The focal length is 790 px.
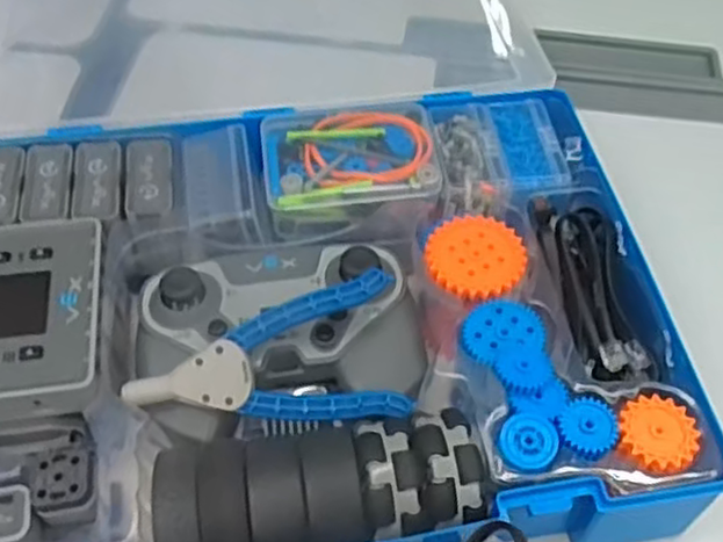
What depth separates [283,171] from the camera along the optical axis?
43.3cm

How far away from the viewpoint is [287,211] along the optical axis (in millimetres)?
428

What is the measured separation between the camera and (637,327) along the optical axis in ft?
1.267

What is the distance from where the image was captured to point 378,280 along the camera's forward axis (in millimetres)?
375

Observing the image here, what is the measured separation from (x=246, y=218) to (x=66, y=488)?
0.543 feet

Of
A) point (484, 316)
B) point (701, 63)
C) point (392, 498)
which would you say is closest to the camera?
point (392, 498)

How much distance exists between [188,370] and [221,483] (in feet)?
0.200

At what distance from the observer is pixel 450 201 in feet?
1.479

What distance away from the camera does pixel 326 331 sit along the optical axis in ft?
1.277

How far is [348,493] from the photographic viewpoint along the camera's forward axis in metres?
0.331

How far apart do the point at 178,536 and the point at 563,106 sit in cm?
32.4

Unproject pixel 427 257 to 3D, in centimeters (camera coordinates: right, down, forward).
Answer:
(3.4, -0.7, 40.7)

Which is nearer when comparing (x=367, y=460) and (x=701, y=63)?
(x=367, y=460)

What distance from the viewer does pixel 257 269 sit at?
1.370 feet

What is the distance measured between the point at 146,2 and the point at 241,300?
1.105 feet

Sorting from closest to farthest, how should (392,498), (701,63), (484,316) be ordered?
1. (392,498)
2. (484,316)
3. (701,63)

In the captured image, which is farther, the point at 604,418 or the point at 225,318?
the point at 225,318

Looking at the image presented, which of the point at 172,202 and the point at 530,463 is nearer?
the point at 530,463

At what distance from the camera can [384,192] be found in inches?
16.84

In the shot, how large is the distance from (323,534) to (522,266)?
16.7cm

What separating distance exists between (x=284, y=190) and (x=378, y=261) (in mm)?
65

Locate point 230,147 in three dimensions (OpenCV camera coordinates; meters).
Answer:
(-0.072, -0.068, 0.449)

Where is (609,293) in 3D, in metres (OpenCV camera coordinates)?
(0.127, 0.011, 0.399)
